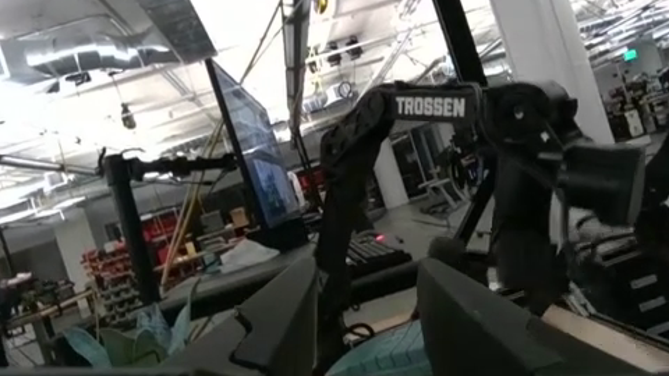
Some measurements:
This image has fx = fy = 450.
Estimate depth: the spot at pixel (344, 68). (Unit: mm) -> about 4908 mm
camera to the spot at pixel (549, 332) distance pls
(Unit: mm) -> about 69 mm
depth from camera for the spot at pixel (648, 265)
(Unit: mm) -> about 767 mm
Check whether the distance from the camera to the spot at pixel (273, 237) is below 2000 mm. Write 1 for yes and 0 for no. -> 1
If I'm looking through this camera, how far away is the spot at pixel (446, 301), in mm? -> about 86 mm
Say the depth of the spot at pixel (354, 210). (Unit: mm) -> about 628 mm
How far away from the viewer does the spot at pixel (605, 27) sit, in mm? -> about 4802 mm
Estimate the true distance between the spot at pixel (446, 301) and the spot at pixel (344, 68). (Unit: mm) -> about 4996 mm
